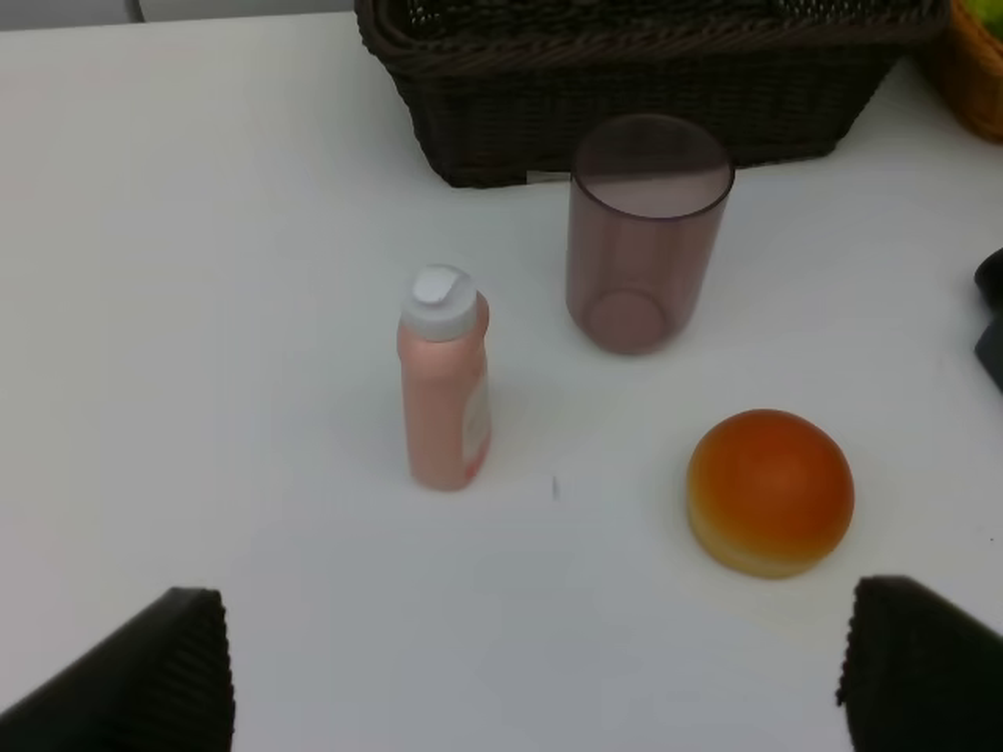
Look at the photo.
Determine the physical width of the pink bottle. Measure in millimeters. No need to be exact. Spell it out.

thirty-three millimetres

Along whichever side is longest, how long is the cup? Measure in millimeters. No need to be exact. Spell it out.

one hundred twelve millimetres

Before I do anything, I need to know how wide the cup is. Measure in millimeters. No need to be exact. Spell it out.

sixty-four millimetres

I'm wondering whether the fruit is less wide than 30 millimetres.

no

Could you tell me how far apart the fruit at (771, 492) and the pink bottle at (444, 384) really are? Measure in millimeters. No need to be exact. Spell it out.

one hundred thirty-three millimetres

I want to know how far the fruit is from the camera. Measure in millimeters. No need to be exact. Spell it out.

three hundred sixty-nine millimetres

